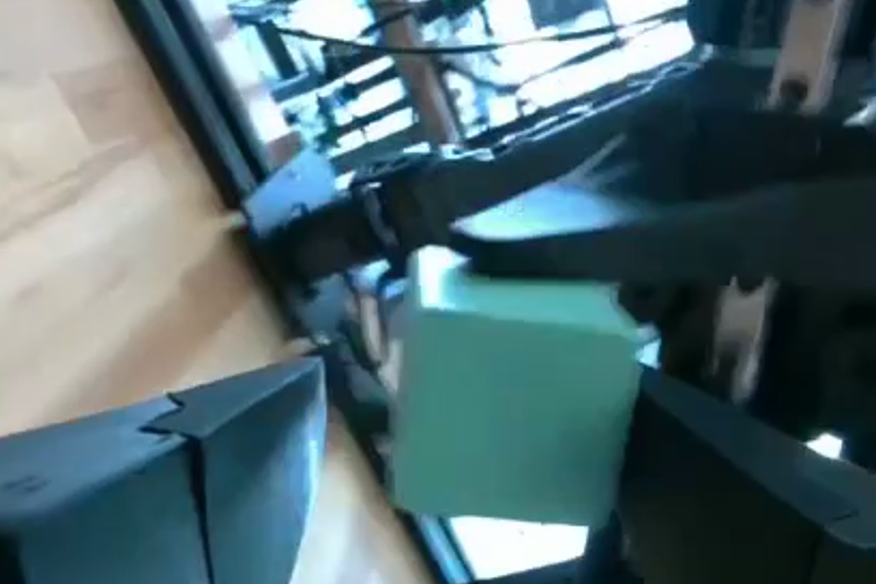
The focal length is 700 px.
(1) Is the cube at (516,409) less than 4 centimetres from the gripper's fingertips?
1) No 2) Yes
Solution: 2
